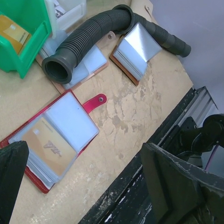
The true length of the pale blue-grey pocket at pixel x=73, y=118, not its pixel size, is 0.092 m.
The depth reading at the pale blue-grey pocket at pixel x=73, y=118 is 0.357 m.
